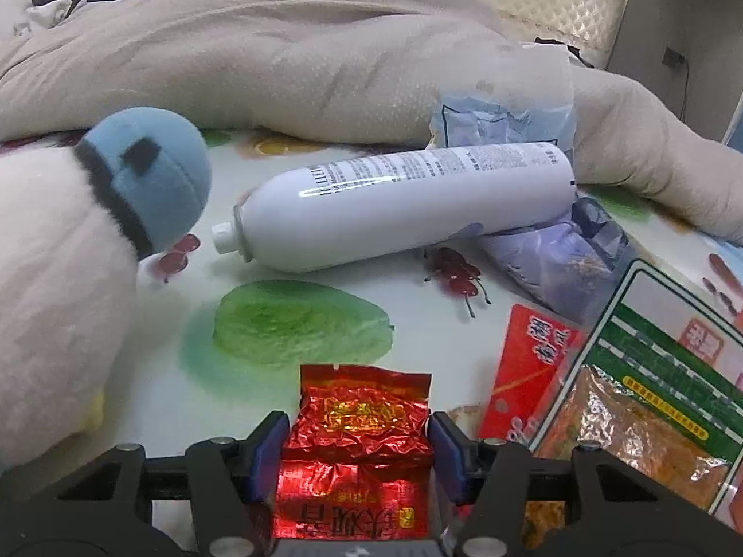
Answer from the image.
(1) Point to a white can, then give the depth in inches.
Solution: (406,206), 9 inches
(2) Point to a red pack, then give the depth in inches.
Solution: (356,420), 6 inches
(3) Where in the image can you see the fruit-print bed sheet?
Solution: (297,322)
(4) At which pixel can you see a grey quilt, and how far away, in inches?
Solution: (274,58), 13 inches
